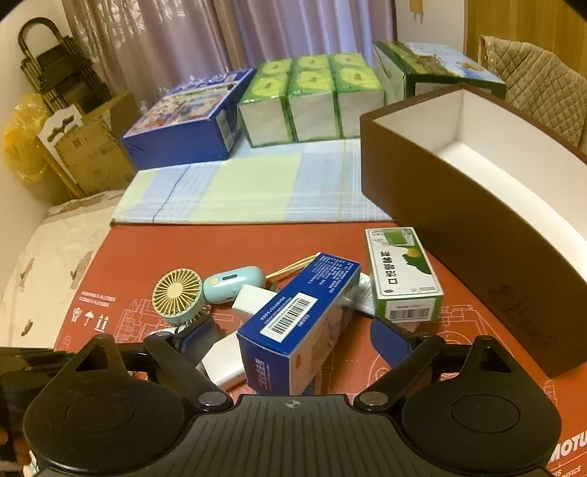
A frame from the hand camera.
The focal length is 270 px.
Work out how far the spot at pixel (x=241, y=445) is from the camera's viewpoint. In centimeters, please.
Estimated at 4.3 centimeters.

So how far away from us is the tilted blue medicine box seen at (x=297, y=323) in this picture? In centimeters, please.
Somewhere near 16.7 centimeters.

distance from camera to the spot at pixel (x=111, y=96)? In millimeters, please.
It's 1339 millimeters away.

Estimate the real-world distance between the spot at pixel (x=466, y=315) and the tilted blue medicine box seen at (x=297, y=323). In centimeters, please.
approx 18.9 centimeters

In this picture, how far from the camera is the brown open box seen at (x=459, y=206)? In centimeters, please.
About 20.9 centimeters from the camera.

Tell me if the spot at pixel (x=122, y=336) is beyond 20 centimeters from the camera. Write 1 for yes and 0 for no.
1

